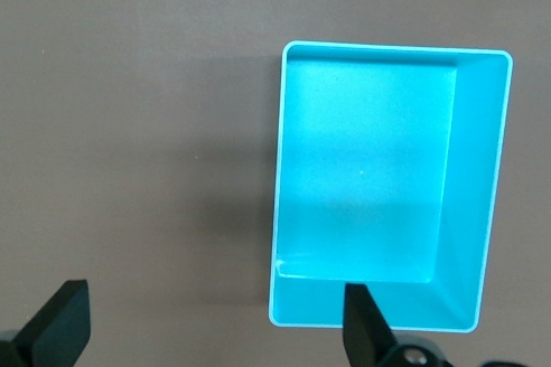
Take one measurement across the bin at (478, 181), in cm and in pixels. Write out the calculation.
Physical size ≈ 25.4 cm
Opposite edges: (276, 182), (495, 194)
Apparent size = √((495 - 276)² + (194 - 182)²) = 219 px
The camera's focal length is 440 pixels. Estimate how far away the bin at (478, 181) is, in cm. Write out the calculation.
Distance from the camera = focal length × physical size / apparent size = 440 × 25.4 / 219 = 51.0 cm
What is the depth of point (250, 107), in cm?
55.2
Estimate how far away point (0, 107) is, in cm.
55.5
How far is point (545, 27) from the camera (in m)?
0.54
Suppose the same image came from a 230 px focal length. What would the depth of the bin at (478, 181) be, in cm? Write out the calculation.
Distance from the camera = focal length × physical size / apparent size = 230 × 25.4 / 219 = 26.7 cm
